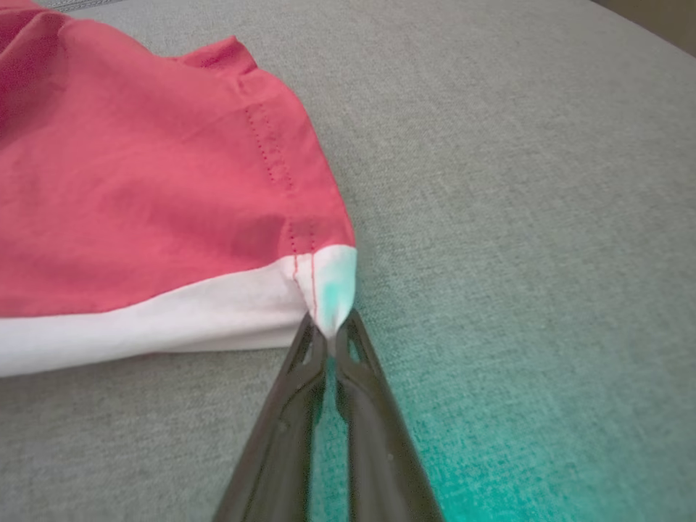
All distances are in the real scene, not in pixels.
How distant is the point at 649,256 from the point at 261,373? roughly 0.130 m
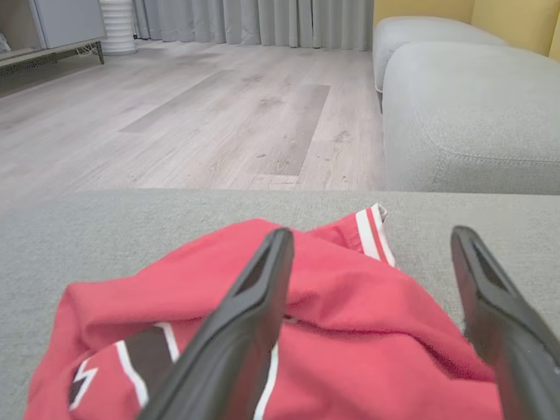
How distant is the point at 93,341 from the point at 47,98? roughly 2.198 m
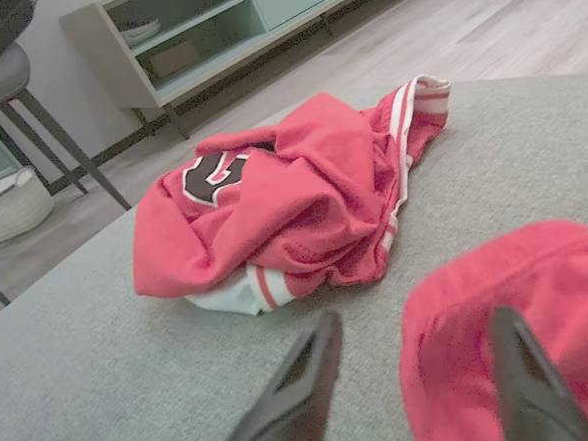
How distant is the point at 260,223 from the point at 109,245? roughly 0.255 m
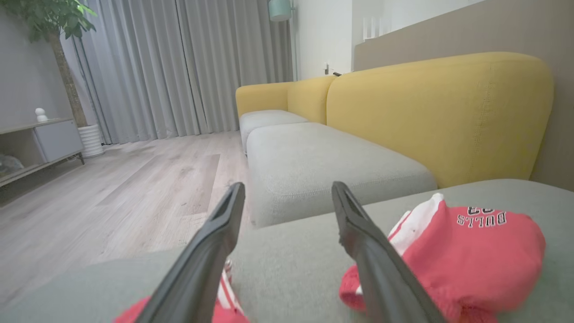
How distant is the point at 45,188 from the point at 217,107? roughly 2.218 m
